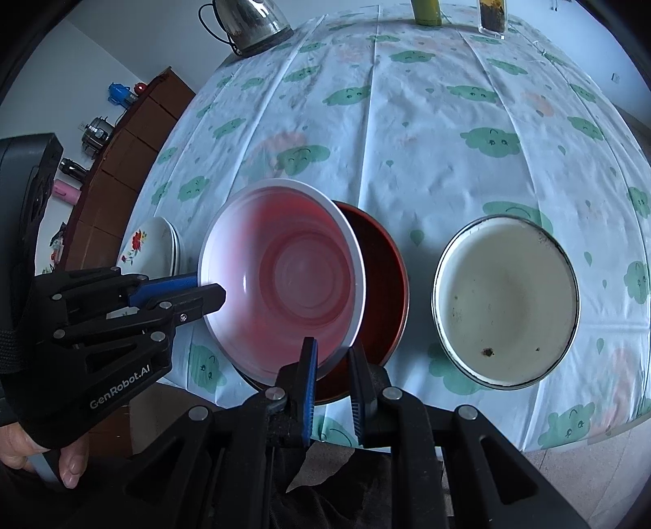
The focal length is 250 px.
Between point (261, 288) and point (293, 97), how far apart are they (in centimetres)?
30.7

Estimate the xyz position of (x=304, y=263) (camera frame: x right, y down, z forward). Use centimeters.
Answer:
(-1.6, -1.2, 17.1)

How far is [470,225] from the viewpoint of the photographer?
0.133m

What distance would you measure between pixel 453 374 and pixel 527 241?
4.21 inches

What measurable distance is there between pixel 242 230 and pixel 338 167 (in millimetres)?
128

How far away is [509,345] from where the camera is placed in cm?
14.5

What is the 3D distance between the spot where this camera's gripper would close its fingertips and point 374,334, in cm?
2.5

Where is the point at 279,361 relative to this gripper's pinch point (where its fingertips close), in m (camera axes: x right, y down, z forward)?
(-0.032, 0.016, 0.022)

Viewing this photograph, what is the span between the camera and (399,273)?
0.426ft

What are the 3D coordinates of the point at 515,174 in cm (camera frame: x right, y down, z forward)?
(17.5, -9.9, 17.0)

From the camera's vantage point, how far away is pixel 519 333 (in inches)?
5.67

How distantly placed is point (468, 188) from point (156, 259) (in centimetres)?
37.1

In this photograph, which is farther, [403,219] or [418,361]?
[403,219]

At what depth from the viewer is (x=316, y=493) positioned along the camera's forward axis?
29.0 cm

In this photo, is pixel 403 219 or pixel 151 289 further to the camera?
pixel 403 219

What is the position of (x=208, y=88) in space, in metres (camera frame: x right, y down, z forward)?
(-0.314, -0.503, 0.454)

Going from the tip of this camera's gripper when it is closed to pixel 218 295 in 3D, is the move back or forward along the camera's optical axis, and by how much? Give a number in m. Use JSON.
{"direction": "forward", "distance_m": 0.019}

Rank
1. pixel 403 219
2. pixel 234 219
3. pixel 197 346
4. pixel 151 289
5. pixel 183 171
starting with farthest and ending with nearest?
pixel 183 171 → pixel 197 346 → pixel 403 219 → pixel 234 219 → pixel 151 289

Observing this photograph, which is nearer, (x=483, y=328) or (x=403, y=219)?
(x=483, y=328)

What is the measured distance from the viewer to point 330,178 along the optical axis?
0.232 metres

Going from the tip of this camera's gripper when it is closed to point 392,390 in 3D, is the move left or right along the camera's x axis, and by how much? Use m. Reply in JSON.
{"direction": "right", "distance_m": 0.021}

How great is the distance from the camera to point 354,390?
0.279 ft

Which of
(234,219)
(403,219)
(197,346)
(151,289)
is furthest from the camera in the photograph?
(197,346)

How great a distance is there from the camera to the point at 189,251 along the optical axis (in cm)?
27.8

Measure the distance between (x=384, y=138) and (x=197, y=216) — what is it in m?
0.247

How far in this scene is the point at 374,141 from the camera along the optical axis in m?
0.228

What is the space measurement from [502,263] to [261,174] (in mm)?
264
